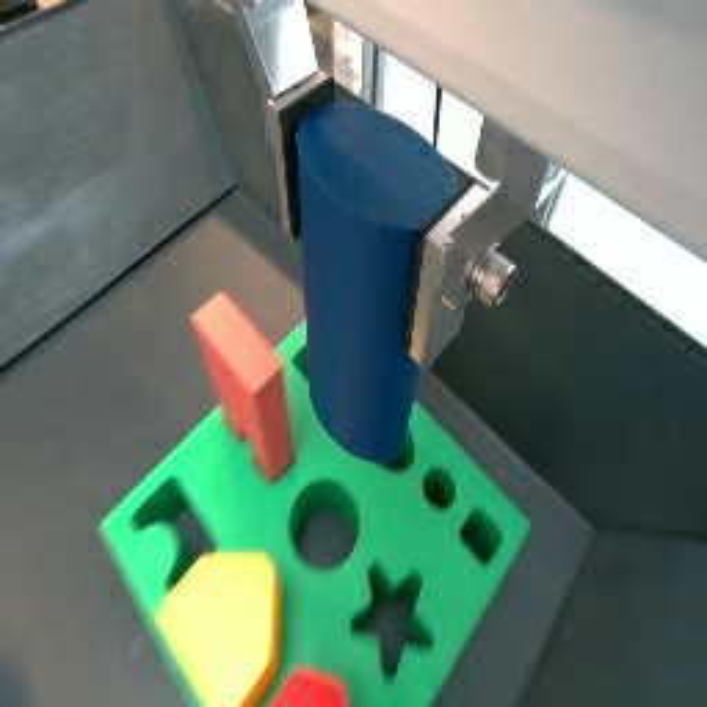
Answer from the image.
the peg at (360,307) vs pixel (606,639) nearer camera	peg at (360,307)
sensor-to-pixel (385,142) distance (inches)	5.5
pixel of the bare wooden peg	Not in frame.
